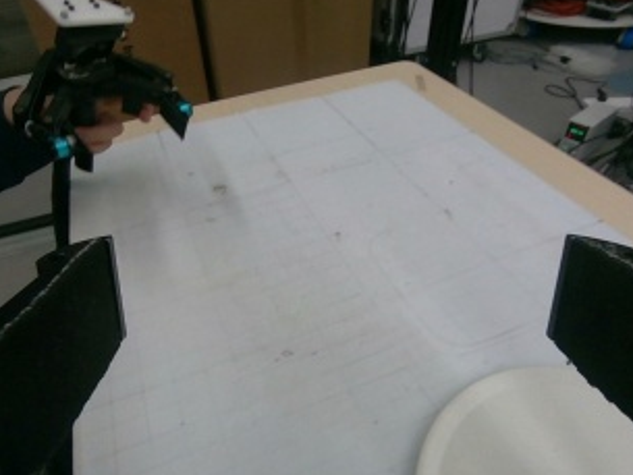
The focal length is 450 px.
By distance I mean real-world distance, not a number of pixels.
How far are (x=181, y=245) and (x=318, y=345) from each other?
0.182 metres

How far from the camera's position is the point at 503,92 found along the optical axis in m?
2.183

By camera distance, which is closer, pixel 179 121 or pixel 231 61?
pixel 179 121

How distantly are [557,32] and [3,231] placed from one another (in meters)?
2.992

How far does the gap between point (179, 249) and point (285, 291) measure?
0.123 meters

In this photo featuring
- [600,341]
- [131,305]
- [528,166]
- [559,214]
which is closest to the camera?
[600,341]

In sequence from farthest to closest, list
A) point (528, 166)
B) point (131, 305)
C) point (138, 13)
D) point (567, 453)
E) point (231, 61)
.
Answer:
point (231, 61)
point (138, 13)
point (528, 166)
point (131, 305)
point (567, 453)

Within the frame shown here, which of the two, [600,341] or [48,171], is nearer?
[600,341]

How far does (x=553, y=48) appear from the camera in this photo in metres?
2.531

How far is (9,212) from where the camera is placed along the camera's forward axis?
1544 mm

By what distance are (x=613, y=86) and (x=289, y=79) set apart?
4.871 feet

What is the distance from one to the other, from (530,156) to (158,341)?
48.4 cm

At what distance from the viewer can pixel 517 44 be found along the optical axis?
2.606m

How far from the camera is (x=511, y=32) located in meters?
2.518

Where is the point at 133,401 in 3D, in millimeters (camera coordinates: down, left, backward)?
(121, 134, -323)

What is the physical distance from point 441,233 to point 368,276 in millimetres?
96

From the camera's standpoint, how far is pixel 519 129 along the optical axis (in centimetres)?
63.5

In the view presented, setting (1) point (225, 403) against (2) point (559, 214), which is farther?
(2) point (559, 214)

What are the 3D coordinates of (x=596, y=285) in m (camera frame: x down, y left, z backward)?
(0.009, -0.050, -0.084)

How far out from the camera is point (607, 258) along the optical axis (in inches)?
3.22

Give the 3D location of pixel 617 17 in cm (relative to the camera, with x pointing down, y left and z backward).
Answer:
(-116.9, -159.1, -248.2)

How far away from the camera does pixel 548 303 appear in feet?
1.265

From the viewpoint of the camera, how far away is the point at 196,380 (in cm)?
33.5
